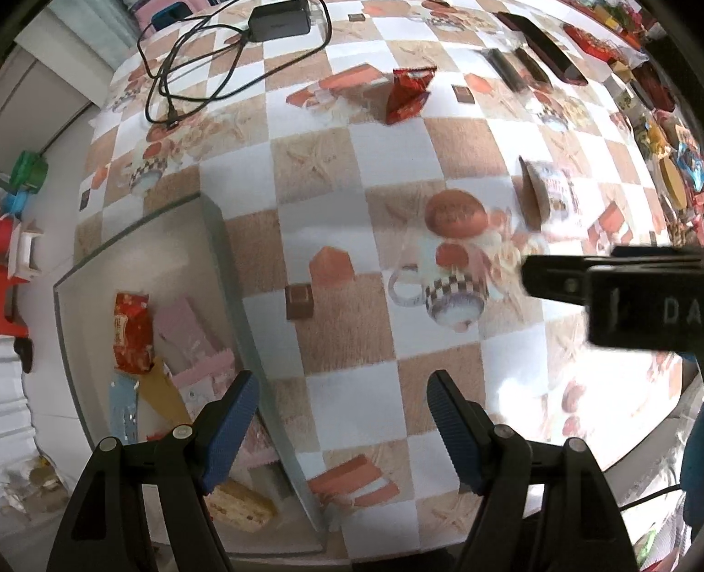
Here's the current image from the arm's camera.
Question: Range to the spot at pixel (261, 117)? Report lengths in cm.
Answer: Approximately 20.9 cm.

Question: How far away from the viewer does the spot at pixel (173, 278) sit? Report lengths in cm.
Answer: Approximately 19.3 cm.

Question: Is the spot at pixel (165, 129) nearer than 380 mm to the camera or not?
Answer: Yes.

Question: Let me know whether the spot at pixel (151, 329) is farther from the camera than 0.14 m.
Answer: Yes.

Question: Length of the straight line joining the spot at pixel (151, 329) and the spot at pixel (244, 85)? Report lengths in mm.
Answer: Approximately 245 mm.

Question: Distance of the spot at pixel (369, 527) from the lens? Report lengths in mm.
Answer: Approximately 174 mm.

